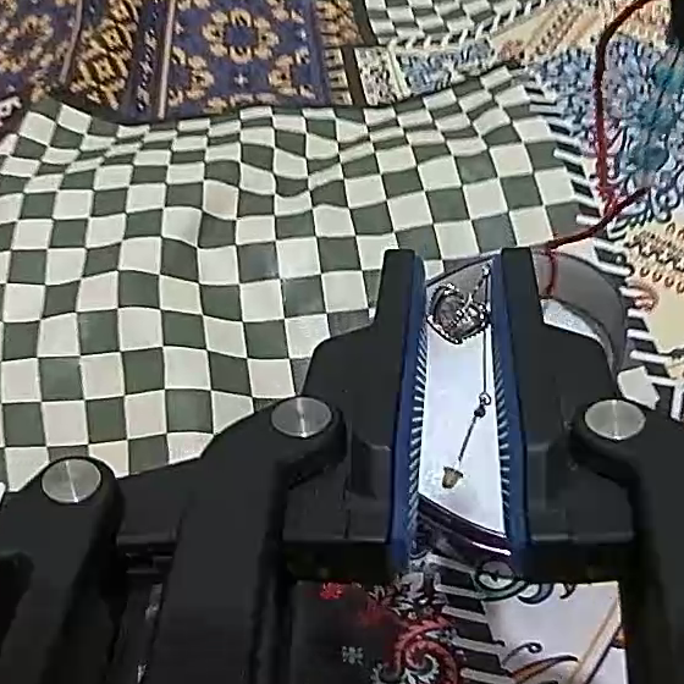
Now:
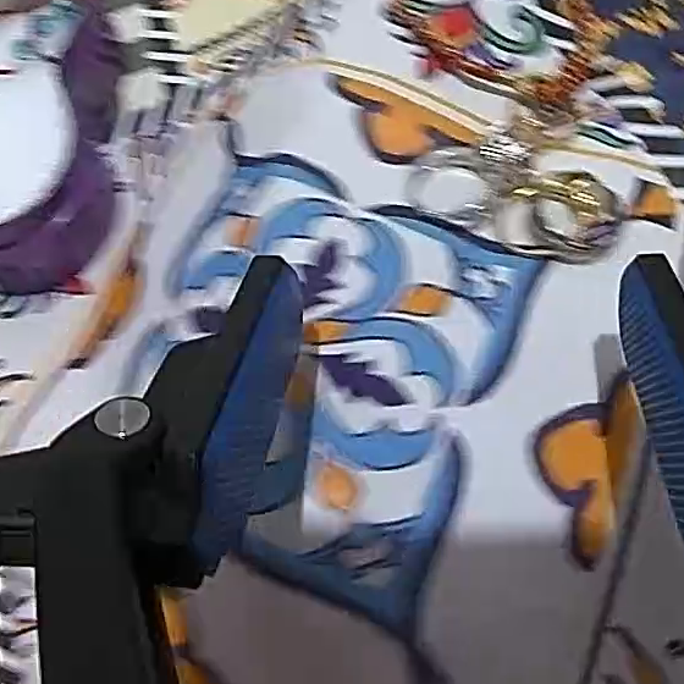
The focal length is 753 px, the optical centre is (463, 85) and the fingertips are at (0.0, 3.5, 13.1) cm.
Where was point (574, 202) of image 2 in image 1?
out of view
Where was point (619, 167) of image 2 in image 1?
out of view
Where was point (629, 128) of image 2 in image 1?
out of view
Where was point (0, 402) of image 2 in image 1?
[546, 683]
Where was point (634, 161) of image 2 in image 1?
out of view
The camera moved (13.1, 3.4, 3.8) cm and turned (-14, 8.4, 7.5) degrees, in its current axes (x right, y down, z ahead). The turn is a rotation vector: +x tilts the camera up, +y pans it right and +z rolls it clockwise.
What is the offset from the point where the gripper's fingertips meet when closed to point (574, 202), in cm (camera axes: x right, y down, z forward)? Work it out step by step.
In image 1: out of view, so can't triangulate
Depth by eye: about 16.8 cm
Right of the camera = (x - centre x) * depth / focal length = (574 - 463) * 16.8 / 753 = 2.5 cm
Down from the camera = (y - centre y) * depth / focal length = (202 - 85) * 16.8 / 753 = 2.6 cm
From the fingertips = (right, down, depth) - fingertips = (2.5, 2.6, 16.8) - (0.0, 3.5, 13.1) = (2.5, -0.9, 3.7) cm
Is that point where the fingertips would close? no
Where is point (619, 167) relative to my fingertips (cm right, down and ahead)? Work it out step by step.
In image 1: out of view, so can't triangulate
Depth by eye: about 17.5 cm
Right of the camera = (x - centre x) * depth / focal length = (619 - 463) * 17.5 / 753 = 3.6 cm
Down from the camera = (y - centre y) * depth / focal length = (167 - 85) * 17.5 / 753 = 1.9 cm
From the fingertips = (right, down, depth) - fingertips = (3.6, 1.9, 17.5) - (0.0, 3.5, 13.1) = (3.6, -1.6, 4.4) cm
Is that point where the fingertips would close? no
